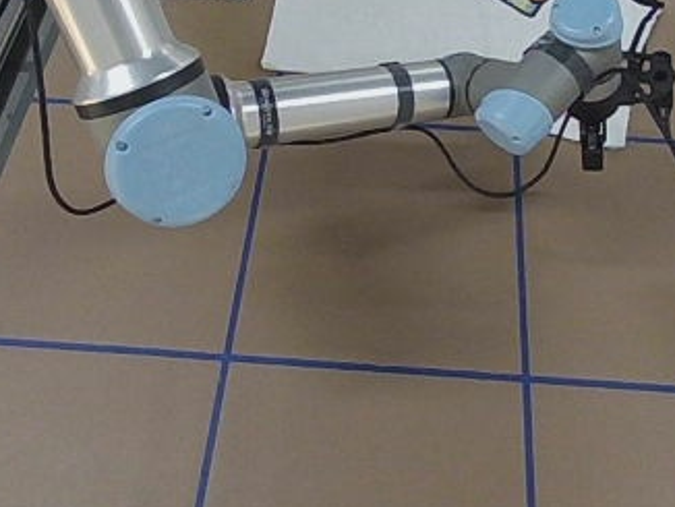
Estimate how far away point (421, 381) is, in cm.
100.3
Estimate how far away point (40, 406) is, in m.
0.984
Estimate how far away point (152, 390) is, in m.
1.000
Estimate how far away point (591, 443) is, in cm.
96.0
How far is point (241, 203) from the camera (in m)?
1.158
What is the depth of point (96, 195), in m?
1.169
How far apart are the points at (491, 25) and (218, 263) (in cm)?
63.7
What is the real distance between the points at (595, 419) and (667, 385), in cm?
11.1
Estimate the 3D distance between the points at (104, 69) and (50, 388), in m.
0.571
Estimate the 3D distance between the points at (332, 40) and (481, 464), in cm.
73.2
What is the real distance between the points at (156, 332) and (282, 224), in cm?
23.2
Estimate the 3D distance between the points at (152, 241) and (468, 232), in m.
0.467
